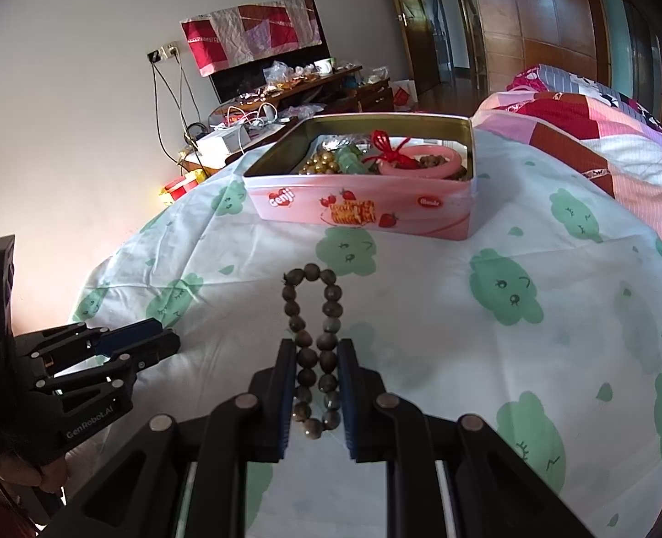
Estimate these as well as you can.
Q1. What distance is there between point [260, 259] and point [275, 287]?
A: 35mm B: 150mm C: 73mm
A1. A: 35mm

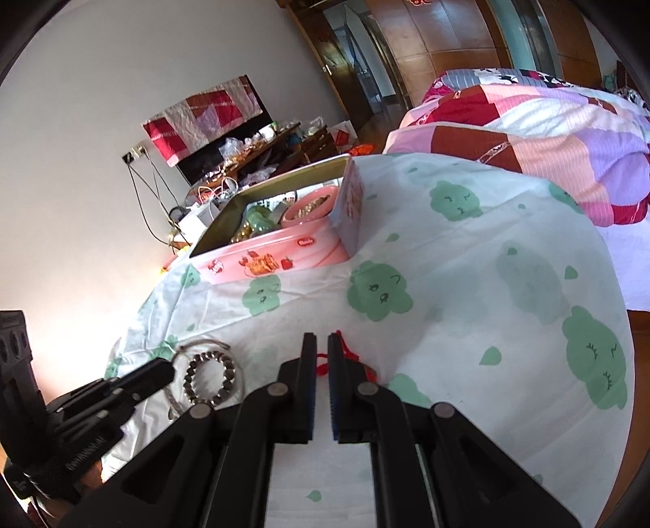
Q2. What distance is there between point [112, 244] and point [257, 67]?
A: 8146mm B: 3893mm C: 1860mm D: 17048mm
A2. C: 1860mm

